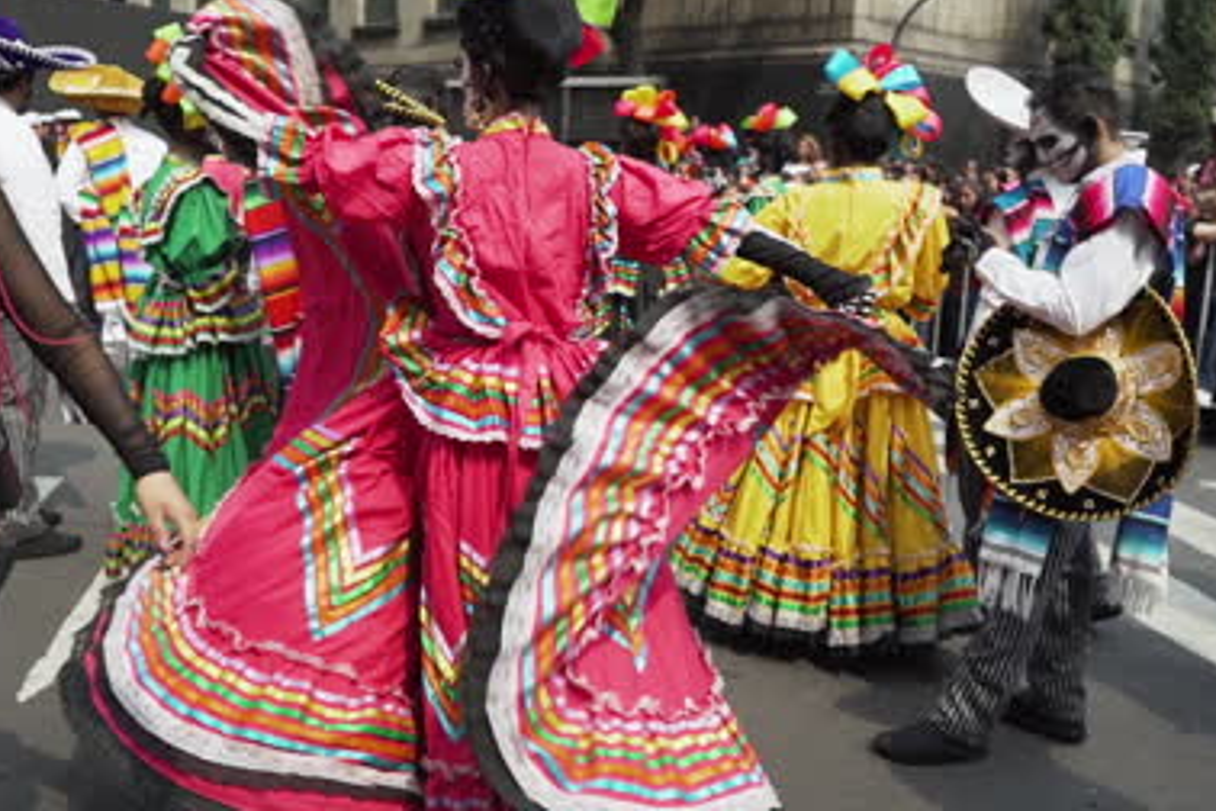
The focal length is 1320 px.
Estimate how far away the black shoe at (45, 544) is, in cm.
552.3
